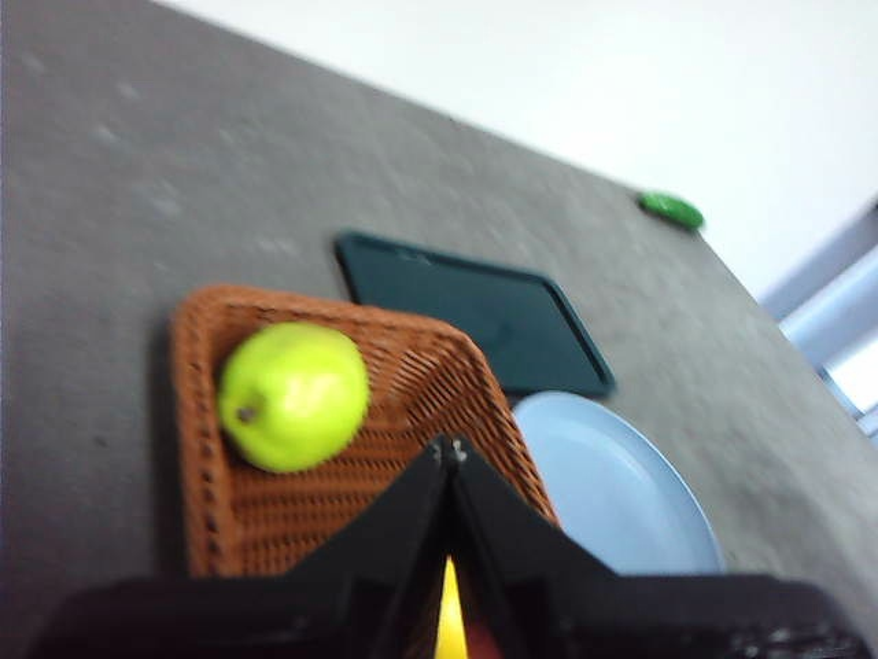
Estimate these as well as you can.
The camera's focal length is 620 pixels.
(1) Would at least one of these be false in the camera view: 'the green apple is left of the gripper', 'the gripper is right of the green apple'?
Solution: No
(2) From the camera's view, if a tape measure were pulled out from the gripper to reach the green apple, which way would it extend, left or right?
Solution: Left
